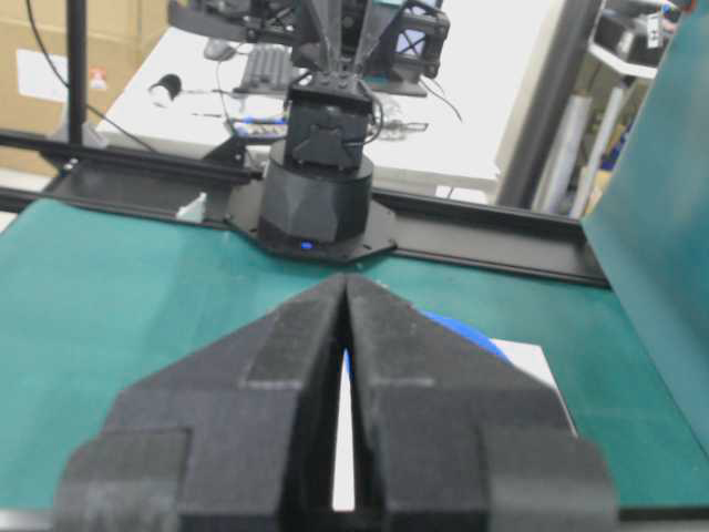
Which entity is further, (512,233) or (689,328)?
(512,233)

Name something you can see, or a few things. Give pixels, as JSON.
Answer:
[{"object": "small gear", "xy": [471, 333]}]

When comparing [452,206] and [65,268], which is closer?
[65,268]

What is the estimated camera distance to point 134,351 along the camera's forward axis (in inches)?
23.32

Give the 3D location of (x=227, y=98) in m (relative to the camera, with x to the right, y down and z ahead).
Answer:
(-0.200, -0.292, 1.180)

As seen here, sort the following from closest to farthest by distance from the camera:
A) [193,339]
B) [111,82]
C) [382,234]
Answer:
[193,339]
[382,234]
[111,82]

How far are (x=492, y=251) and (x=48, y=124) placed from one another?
1.756m

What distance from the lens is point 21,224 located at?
29.43 inches

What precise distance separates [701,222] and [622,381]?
0.512 ft

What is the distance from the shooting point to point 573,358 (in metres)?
0.671

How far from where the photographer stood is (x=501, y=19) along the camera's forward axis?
8.715 feet

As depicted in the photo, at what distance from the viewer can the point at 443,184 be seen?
105.9 centimetres

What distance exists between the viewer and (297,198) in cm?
72.0

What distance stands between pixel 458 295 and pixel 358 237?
0.126m

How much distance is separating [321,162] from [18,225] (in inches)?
12.71

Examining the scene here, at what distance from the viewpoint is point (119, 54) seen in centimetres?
202.7

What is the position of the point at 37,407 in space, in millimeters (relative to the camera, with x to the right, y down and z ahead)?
(-227, 95, 523)

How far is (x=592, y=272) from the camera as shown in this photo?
82.6 cm
